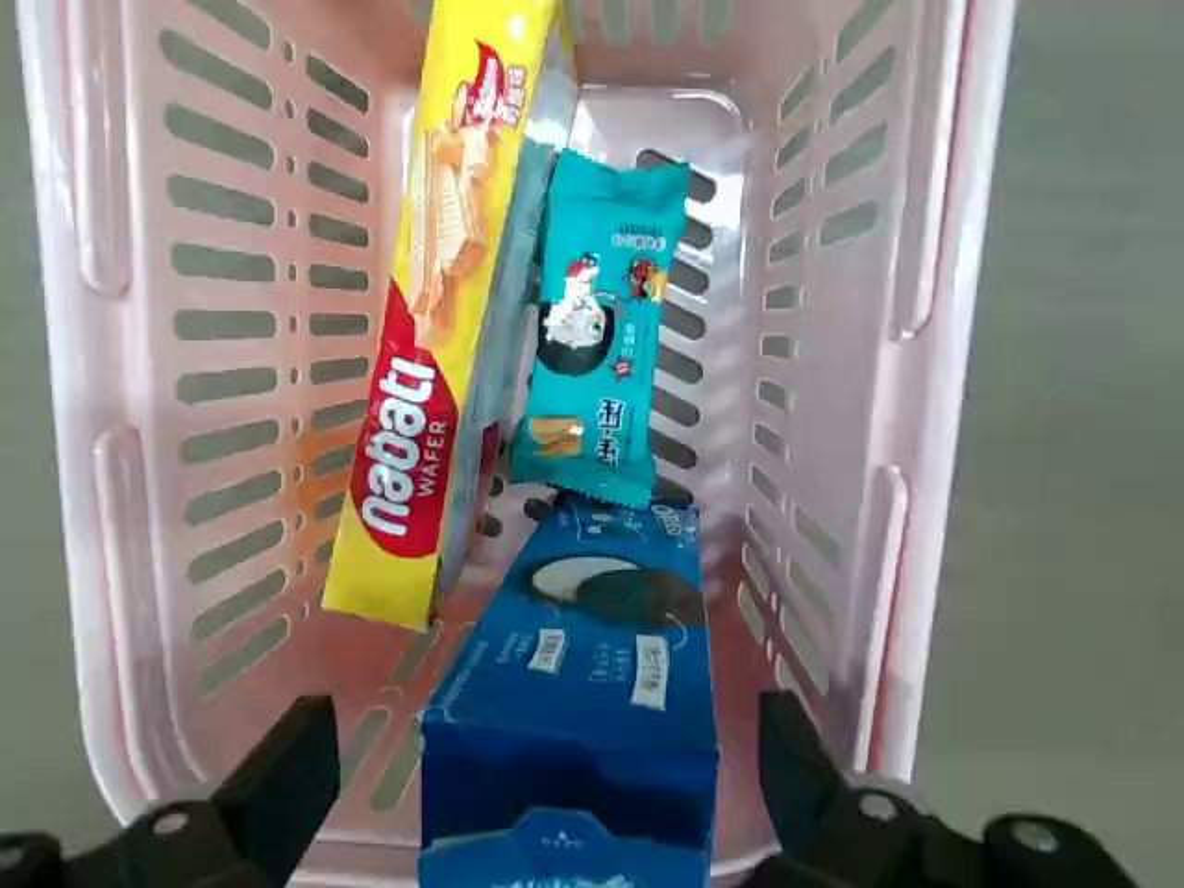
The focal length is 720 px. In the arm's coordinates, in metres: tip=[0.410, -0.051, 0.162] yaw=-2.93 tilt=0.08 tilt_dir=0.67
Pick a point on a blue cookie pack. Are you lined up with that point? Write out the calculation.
Blue cookie pack: at (574, 713)
Where the gripper would land: (555, 698)
Gap right in the image ≈ 0.006 m
Gap up in the image ≈ 0.004 m
Image right, in the arm's axes = (cos(yaw), sin(yaw)) = (cos(-2.93), sin(-2.93)) = (-0.978, -0.210)
Image up, in the arm's axes = (-sin(yaw), cos(yaw)) = (0.210, -0.978)
Move = gap right * image right + gap up * image up = 0.006 * (-0.978, -0.210) + 0.004 * (0.210, -0.978) = (-0.005, -0.005) m
New position = tip + move = (0.410, -0.051) + (-0.005, -0.005) = (0.405, -0.056) m
Distance to move = sqrt((-0.005)^2 + (-0.005)^2) = 0.007 m
Lined up (within 0.02 m)? 0.007 < 0.02, so yes
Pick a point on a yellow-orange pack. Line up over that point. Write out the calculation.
Yellow-orange pack: at (435, 352)
Where the gripper would land: (555, 698)
Gap right in the image ≈ -0.040 m
Gap up in the image ≈ 0.074 m
Image right, in the arm's axes = (cos(yaw), sin(yaw)) = (cos(-2.93), sin(-2.93)) = (-0.978, -0.210)
Image up, in the arm's axes = (-sin(yaw), cos(yaw)) = (0.210, -0.978)
Move = gap right * image right + gap up * image up = -0.040 * (-0.978, -0.210) + 0.074 * (0.210, -0.978) = (0.055, -0.064) m
New position = tip + move = (0.410, -0.051) + (0.055, -0.064) = (0.465, -0.115) m
Distance to move = sqrt(0.055^2 + (-0.064)^2) = 0.084 m
Already lined up (within 0.02 m)? 0.084 >= 0.02, so no
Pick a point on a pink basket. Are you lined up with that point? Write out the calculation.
Pink basket: at (84, 370)
Where the gripper would land: (555, 698)
Gap right in the image ≈ -0.106 m
Gap up in the image ≈ 0.072 m
Image right, in the arm's axes = (cos(yaw), sin(yaw)) = (cos(-2.93), sin(-2.93)) = (-0.978, -0.210)
Image up, in the arm's axes = (-sin(yaw), cos(yaw)) = (0.210, -0.978)
Move = gap right * image right + gap up * image up = -0.106 * (-0.978, -0.210) + 0.072 * (0.210, -0.978) = (0.119, -0.048) m
New position = tip + move = (0.410, -0.051) + (0.119, -0.048) = (0.529, -0.099) m
Distance to move = sqrt(0.119^2 + (-0.048)^2) = 0.128 m
Lined up (within 0.02 m)? 0.128 >= 0.02, so no
